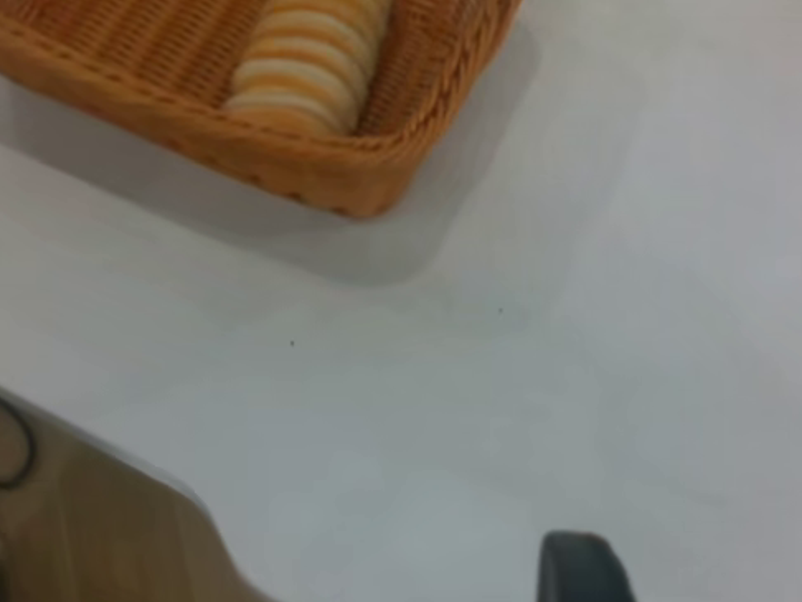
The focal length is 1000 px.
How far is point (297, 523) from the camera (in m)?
0.441
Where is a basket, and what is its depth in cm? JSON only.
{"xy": [131, 37], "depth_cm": 55.6}
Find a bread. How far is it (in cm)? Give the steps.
Location: (304, 73)
Opposite edges: (259, 22), (377, 54)
Span in the image = √((377 - 259)² + (54 - 22)²) = 122 px
True span ≈ 6.0 cm
Depth = focal length × true span / span in the image = 1000 × 6.0 / 122 = 49.2 cm
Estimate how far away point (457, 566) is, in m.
0.433
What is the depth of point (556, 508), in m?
0.445
